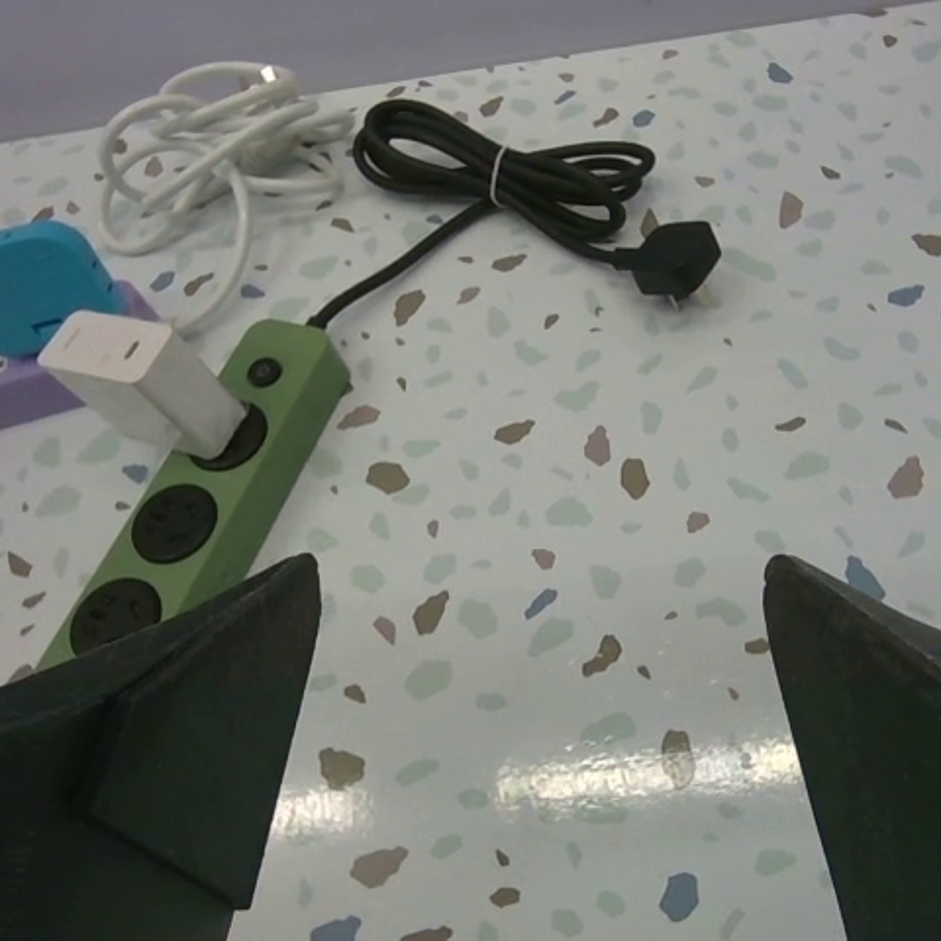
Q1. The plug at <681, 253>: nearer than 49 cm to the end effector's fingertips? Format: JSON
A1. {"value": true}

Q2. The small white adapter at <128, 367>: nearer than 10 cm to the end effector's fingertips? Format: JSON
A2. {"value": false}

